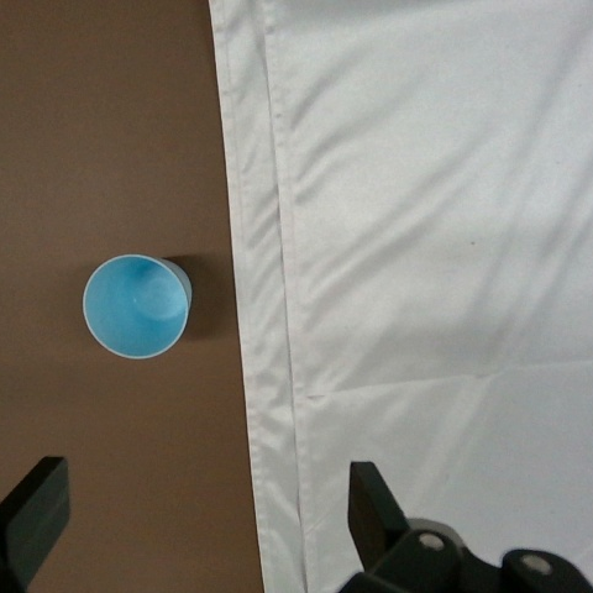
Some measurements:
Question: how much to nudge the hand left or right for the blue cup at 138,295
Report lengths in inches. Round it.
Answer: Left by 3 inches.

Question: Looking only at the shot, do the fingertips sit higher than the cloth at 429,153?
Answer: No.

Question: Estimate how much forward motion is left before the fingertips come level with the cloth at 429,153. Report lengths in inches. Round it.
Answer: 10 inches.

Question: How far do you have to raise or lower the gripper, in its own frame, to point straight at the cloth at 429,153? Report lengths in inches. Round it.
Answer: Up by 6 inches.

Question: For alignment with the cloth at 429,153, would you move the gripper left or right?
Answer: Right.

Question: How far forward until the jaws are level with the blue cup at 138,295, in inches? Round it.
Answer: 10 inches.

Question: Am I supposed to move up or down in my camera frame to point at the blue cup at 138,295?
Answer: Up.

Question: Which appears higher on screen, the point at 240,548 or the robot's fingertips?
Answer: The robot's fingertips.

